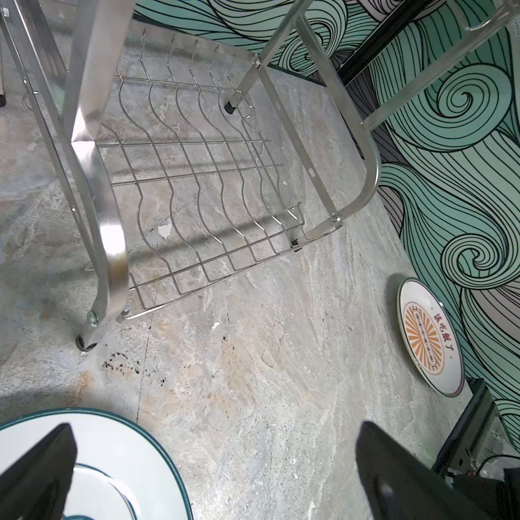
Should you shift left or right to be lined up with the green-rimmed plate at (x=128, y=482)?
Left.

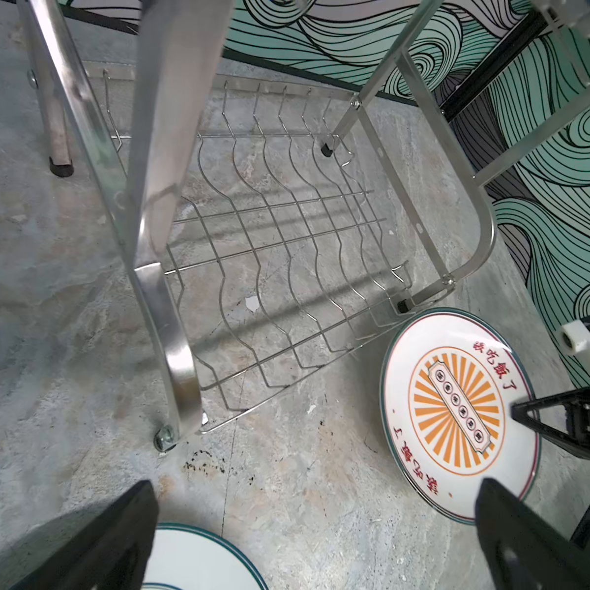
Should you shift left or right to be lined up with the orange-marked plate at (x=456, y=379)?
Right.

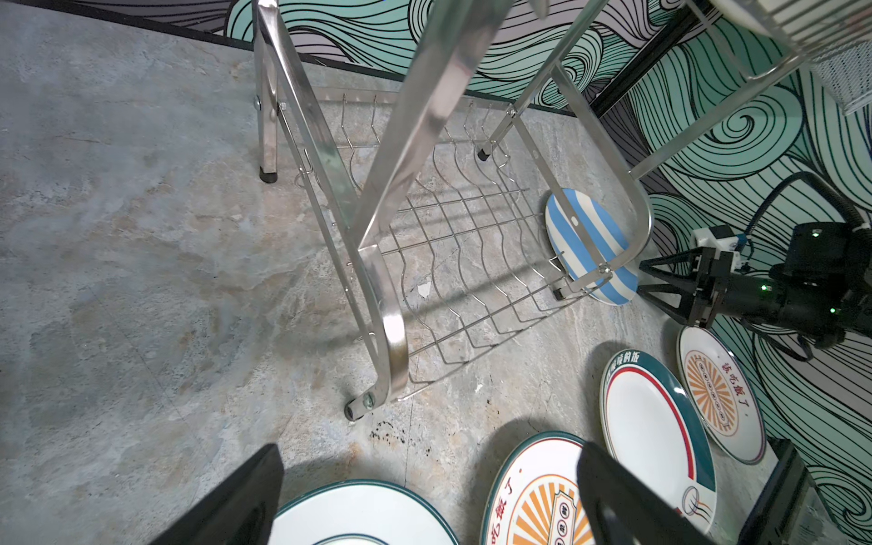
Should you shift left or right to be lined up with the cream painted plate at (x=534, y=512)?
Right.

